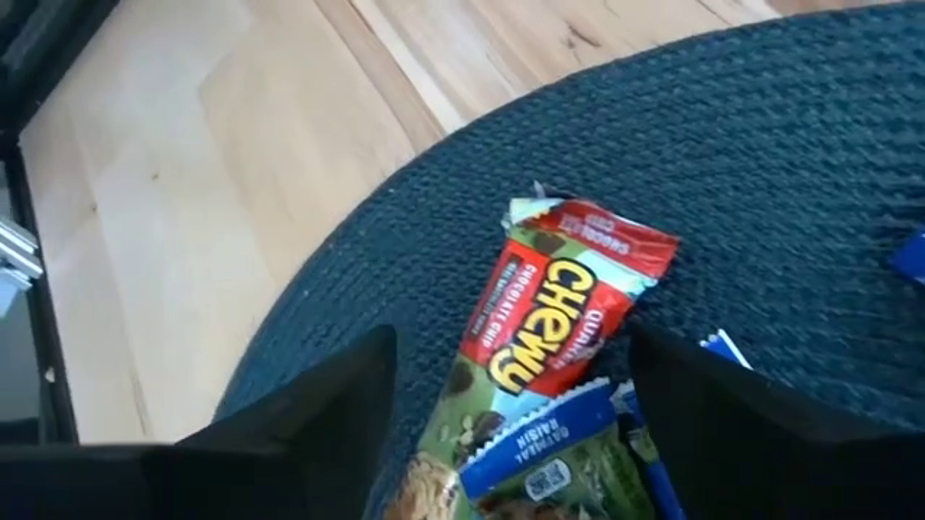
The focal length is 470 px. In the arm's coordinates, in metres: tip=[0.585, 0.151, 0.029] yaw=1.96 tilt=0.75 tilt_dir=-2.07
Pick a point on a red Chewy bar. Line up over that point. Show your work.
Red Chewy bar: pixel (555, 312)
Spot straight below the gripper: (515, 340)
Error right in the image ≈ 0.008 m
Error up in the image ≈ 0.006 m
Image right, in the arm's axes = (cos(yaw), sin(yaw)) = (cos(1.96), sin(1.96)) = (-0.379, 0.925)
Image up, in the arm's axes = (-sin(yaw), cos(yaw)) = (-0.925, -0.379)
Move = error right × image right + error up × image up = 0.008 × (-0.379, 0.925) + 0.006 × (-0.925, -0.379) = (-0.009, 0.005) m
Target = tip + move = (0.585, 0.151) + (-0.009, 0.005) = (0.576, 0.156) m
Length of the move = √((-0.009)² + 0.005²) = 0.010 m
Lined up before moving (within 0.02 m)? 0.010 < 0.02, so yes
